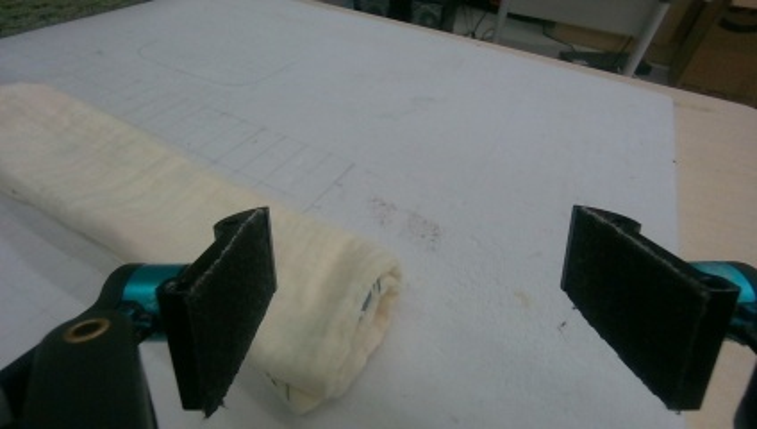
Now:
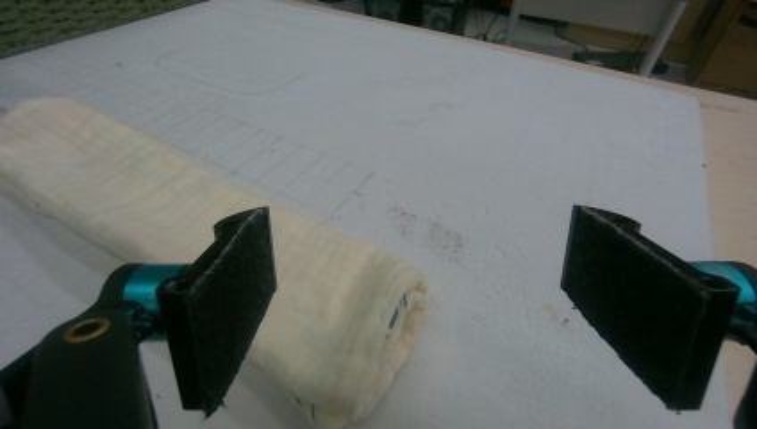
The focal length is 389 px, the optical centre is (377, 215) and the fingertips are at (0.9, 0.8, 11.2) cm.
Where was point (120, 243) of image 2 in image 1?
[97, 229]
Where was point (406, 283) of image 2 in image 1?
[380, 268]
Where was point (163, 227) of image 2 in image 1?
[142, 214]
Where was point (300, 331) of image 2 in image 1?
[277, 315]
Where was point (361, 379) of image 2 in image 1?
[333, 359]
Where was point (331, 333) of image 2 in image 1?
[307, 317]
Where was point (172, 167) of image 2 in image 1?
[152, 155]
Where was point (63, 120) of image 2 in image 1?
[41, 107]
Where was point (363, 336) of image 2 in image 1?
[336, 319]
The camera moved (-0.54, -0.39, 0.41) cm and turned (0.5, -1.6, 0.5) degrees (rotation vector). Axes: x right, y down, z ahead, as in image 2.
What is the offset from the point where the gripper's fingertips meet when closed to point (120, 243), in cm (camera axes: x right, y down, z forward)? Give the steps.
Same point in image 1: (97, 229)
Lens distortion: small
With the camera's turn undone = (97, 229) rotated by (-0.5, 1.6, -0.5) degrees = (113, 234)
Parallax in y = 234 - 243 = -9 px, too small to triangulate
Depth by eye ≈ 17.1 cm
Right of the camera = (x - centre x) * depth / focal length = (120 - 377) * 17.1 / 389 = -11.3 cm
Down from the camera = (y - centre y) * depth / focal length = (243 - 215) * 17.1 / 389 = 1.2 cm
Offset = (right, down, depth) - fingertips = (-11.3, 1.2, 17.1) - (0.9, 0.8, 11.2) = (-12.2, 0.4, 5.9) cm
Would the fingertips close on that exact spot? no
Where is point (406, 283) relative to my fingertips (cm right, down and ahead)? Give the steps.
Same point in image 1: (380, 268)
Lens distortion: small, but the shift is too small to rely on once the turn is undone
Depth by eye ≈ 15.9 cm
Right of the camera = (x - centre x) * depth / focal length = (406 - 377) * 15.9 / 389 = 1.2 cm
Down from the camera = (y - centre y) * depth / focal length = (283 - 215) * 15.9 / 389 = 2.8 cm
Offset = (right, down, depth) - fingertips = (1.2, 2.8, 15.9) - (0.9, 0.8, 11.2) = (0.3, 2.0, 4.7) cm
Would the fingertips close on that exact spot? no
